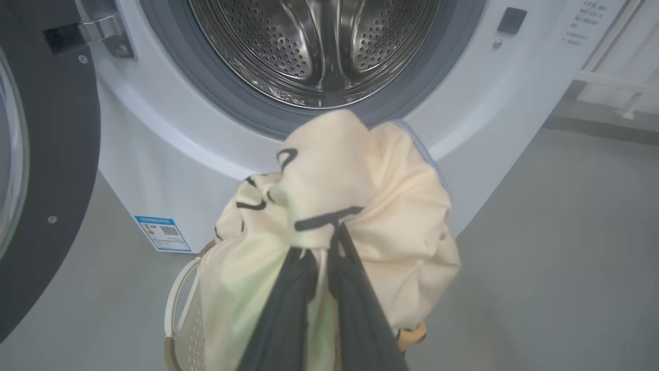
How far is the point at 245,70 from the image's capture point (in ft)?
1.163

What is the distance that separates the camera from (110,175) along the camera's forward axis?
351mm

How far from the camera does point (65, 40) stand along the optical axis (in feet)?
0.647

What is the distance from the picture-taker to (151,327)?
1.393 feet

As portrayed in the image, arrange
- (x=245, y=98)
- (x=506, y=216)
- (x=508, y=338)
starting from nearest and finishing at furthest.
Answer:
(x=245, y=98) < (x=508, y=338) < (x=506, y=216)

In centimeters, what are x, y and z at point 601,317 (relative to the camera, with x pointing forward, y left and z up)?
(47.1, -55.8, -27.6)

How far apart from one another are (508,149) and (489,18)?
166 millimetres

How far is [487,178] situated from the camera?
35.9 centimetres

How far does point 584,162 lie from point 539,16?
1.004 m

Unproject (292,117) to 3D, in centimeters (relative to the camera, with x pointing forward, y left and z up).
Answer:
(33.5, 4.7, 8.6)

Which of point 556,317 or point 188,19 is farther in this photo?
point 556,317

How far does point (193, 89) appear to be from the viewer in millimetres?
288

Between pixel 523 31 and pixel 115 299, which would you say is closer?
pixel 523 31

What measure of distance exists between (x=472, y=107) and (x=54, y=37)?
418 mm

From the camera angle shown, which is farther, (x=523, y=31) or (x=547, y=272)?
(x=547, y=272)

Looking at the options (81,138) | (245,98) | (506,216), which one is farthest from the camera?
(506,216)

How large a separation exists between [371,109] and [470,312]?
431mm

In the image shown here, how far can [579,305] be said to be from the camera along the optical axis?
48.8 cm

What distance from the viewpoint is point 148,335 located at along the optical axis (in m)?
0.416

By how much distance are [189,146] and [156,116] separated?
0.170ft

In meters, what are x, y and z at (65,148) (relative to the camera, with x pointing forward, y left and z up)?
(0.209, 0.231, 0.029)

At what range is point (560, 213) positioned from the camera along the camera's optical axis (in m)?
0.681

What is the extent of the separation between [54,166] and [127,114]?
10.7 centimetres
